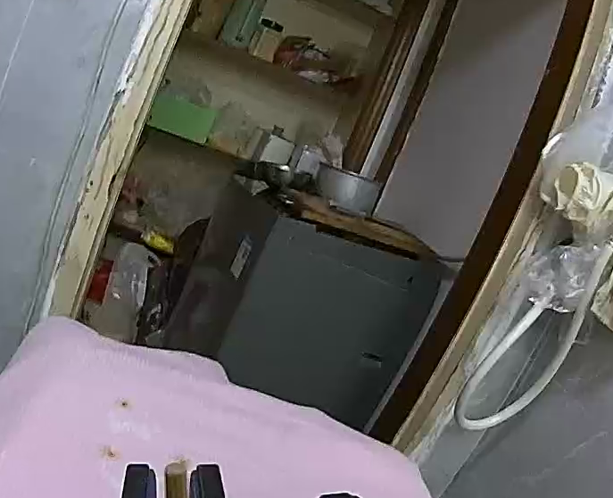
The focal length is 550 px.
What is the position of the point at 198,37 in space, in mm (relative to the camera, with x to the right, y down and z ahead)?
(-357, -790, 1909)

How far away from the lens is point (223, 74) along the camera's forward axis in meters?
2.04

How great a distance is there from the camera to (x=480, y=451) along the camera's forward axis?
1020 millimetres

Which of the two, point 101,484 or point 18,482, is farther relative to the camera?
point 101,484

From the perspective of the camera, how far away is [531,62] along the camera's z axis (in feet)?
4.47

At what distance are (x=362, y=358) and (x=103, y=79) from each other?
0.93 m

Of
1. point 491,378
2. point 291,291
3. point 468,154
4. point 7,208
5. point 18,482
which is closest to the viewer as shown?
point 18,482

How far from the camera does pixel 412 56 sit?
2015 mm

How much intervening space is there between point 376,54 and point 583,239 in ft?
4.90

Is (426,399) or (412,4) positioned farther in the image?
(412,4)

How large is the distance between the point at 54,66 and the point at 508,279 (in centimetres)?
82.3

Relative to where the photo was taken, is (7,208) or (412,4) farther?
(412,4)

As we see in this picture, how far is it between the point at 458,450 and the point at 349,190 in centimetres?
77.6

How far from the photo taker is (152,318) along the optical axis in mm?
1765

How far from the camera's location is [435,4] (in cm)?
196.9

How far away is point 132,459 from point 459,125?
1.50 meters

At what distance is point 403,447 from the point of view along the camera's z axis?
1052 mm

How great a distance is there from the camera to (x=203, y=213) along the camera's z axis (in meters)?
2.07

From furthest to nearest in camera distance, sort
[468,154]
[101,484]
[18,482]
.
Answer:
[468,154] → [101,484] → [18,482]

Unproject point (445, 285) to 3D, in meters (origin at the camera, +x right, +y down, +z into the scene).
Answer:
(0.360, 0.082, 1.384)

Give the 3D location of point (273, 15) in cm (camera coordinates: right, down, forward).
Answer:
(-8.4, -91.6, 202.6)

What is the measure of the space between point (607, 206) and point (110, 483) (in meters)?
0.82

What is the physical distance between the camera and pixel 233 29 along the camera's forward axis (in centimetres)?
193.6
